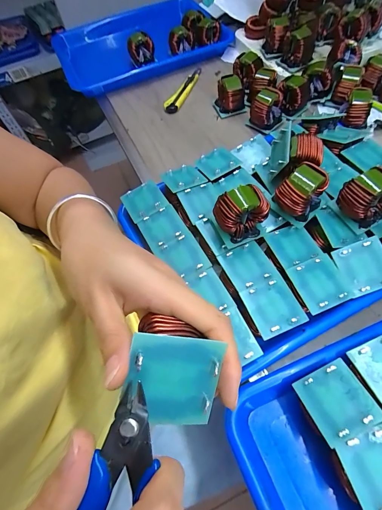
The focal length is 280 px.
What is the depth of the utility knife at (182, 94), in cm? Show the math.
Edge pixels: (201, 72), (164, 111)
Real size across the line of sight ≈ 9.8 cm
Size in the image = sqrt((201 - 164)^2 + (111 - 72)^2) = 54 px
Distance from the camera = focal length * real size / size in the image = 280 * 9.8 / 54 = 50.8 cm
